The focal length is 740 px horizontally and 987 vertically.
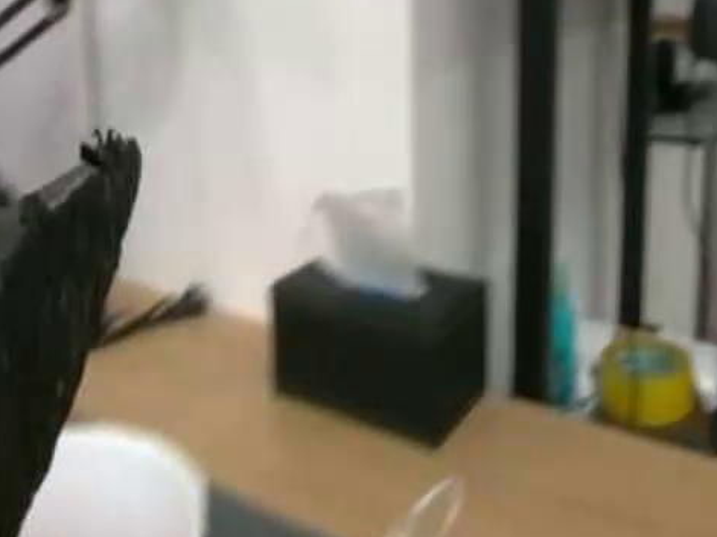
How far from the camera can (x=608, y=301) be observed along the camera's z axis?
1.494m

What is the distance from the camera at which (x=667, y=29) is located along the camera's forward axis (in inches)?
92.91

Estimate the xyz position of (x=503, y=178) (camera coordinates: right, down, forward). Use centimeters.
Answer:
(20.0, -9.4, 101.2)

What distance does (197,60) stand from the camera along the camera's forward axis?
37.88 inches

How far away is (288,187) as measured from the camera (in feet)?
3.027

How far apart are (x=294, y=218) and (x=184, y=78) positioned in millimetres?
214

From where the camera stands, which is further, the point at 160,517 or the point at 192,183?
the point at 192,183

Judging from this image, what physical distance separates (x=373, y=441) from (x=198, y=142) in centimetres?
42.6

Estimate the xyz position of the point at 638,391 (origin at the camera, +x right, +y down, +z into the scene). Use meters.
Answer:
(0.376, 0.123, 0.994)

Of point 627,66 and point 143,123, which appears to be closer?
point 143,123

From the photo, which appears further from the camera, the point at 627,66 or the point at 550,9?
the point at 627,66

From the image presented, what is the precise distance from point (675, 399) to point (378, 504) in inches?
20.93

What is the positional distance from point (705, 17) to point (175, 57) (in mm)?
1975

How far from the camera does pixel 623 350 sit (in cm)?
105.4

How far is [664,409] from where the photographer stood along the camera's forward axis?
3.231 feet

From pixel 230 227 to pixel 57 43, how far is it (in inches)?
12.86

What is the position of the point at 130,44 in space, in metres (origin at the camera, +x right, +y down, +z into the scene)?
(-0.318, -0.235, 1.024)

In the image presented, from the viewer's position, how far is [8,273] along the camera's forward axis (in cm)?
8.9

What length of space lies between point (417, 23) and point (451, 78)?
88 millimetres

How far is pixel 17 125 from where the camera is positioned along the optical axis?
1112 millimetres

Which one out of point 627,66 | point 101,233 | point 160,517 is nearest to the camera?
point 101,233

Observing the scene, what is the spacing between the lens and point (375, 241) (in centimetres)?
73.8

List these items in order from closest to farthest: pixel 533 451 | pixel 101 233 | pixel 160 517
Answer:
pixel 101 233
pixel 160 517
pixel 533 451
